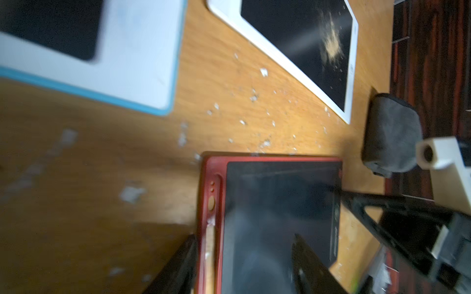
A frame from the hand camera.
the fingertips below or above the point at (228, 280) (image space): Above.
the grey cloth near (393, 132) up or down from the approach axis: Down.
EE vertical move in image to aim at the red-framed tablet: Up.
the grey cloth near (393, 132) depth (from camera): 322 mm.
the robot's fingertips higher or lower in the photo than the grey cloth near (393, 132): Lower.
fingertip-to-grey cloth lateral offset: 298 mm right.
